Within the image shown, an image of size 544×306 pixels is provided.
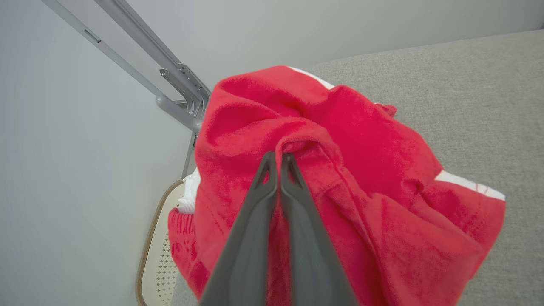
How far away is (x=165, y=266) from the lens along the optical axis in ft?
1.536

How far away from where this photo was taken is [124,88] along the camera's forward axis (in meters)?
0.487

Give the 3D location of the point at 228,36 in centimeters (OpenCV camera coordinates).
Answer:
(-10.8, -28.4, 52.8)

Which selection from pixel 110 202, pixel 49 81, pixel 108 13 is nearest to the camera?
pixel 49 81

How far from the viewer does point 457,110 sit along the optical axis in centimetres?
16.6

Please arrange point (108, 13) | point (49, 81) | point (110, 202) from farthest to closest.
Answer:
point (108, 13) > point (110, 202) > point (49, 81)

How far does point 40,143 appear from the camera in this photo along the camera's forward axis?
327mm

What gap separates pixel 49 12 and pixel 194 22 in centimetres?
27.4

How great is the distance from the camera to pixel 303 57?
56.7 cm

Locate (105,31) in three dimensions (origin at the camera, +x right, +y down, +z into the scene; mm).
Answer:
(-384, -270, 463)

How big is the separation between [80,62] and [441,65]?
595 millimetres

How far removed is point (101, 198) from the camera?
405 mm

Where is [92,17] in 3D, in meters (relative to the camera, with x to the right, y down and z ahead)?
(-0.396, -0.290, 0.436)

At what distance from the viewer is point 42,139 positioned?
1.084 ft

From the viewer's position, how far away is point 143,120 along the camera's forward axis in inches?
20.69

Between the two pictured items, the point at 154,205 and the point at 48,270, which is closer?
the point at 48,270

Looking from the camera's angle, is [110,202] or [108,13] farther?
[108,13]

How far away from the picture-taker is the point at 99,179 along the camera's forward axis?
1.332 ft

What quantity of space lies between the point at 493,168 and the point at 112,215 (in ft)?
1.884

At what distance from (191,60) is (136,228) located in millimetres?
470

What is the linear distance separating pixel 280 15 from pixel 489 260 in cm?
52.3

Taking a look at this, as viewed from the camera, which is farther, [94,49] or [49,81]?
[94,49]

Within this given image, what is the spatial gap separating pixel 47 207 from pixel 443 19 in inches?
33.59
